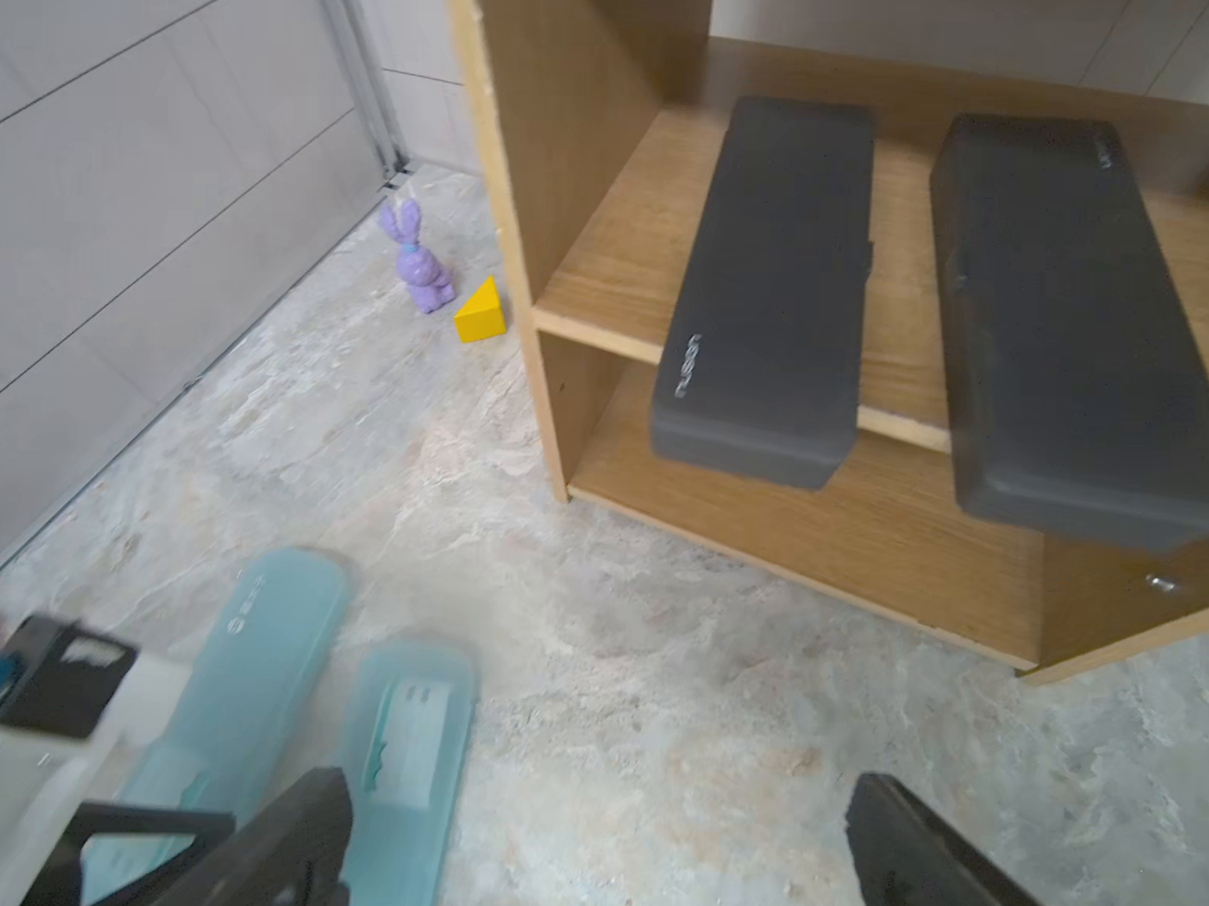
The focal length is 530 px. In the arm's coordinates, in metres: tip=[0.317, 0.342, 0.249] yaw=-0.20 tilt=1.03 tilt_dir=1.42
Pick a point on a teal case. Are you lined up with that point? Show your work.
Teal case: at (214, 757)
Going straight down, the gripper lands at: (638, 829)
Error right in the image ≈ -0.256 m
Error up in the image ≈ 0.033 m
Image right, in the arm's axes = (cos(yaw), sin(yaw)) = (cos(-0.20), sin(-0.20)) = (0.980, -0.199)
Image up, in the arm's axes = (-sin(yaw), cos(yaw)) = (0.199, 0.980)
Move = error right × image right + error up × image up = -0.256 × (0.980, -0.199) + 0.033 × (0.199, 0.980) = (-0.244, 0.083) m
Target = tip + move = (0.317, 0.342) + (-0.244, 0.083) = (0.073, 0.425) m
Distance to move = √((-0.244)² + 0.083²) = 0.258 m
Lined up (within 0.02 m)? 0.258 ≥ 0.02, so no
